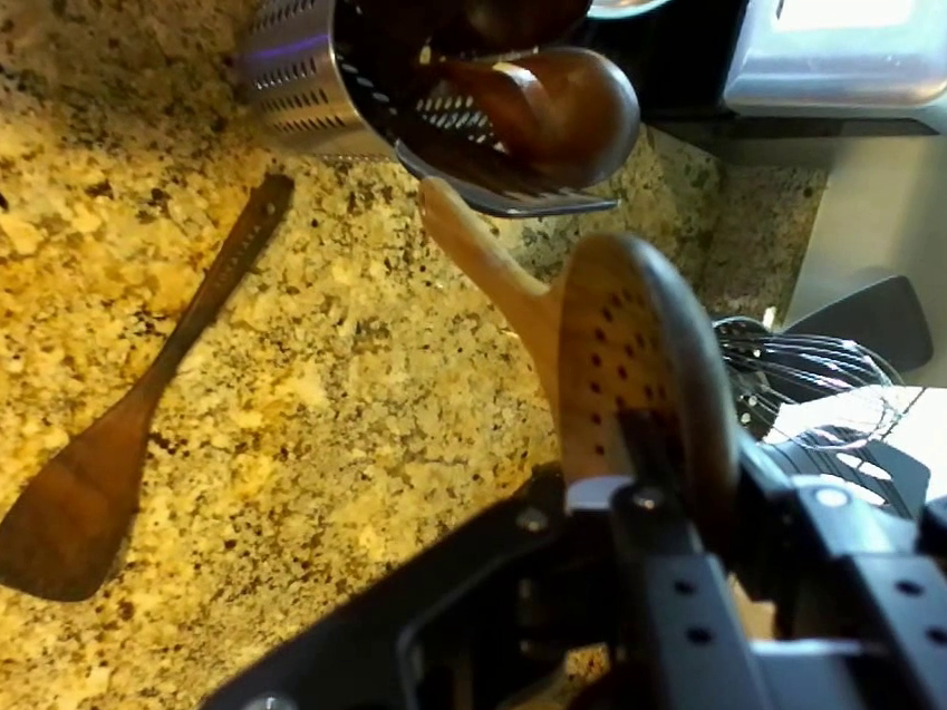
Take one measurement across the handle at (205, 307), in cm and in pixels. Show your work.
Real size ~ 16.8 cm
Endpoints: (159, 387), (284, 176)
Size in the image = sqrt((284 - 159)**2 + (387 - 176)**2) = 245 px
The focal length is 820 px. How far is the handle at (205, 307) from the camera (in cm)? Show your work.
Depth = focal length * real size / size in the image = 820 * 16.8 / 245 = 56.2 cm
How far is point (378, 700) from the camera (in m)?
0.088
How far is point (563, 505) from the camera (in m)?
0.128
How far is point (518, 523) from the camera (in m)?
0.122
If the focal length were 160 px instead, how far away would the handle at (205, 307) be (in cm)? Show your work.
Depth = focal length * real size / size in the image = 160 * 16.8 / 245 = 11.0 cm
